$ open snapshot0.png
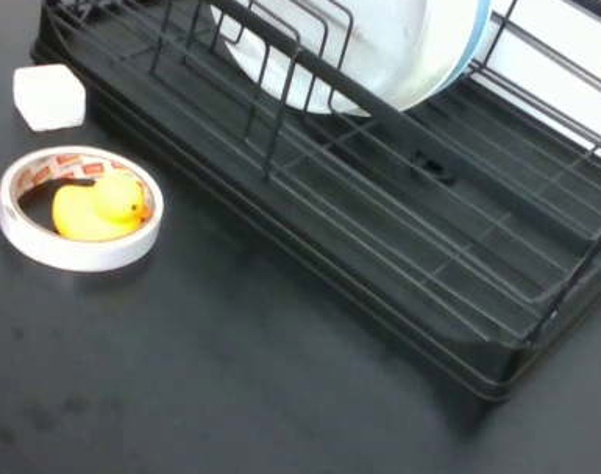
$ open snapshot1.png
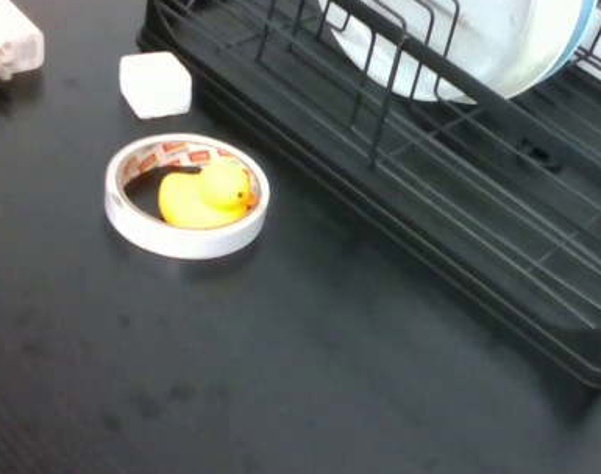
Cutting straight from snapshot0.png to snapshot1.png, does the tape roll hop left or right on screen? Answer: right
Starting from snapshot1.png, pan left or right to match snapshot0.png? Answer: right
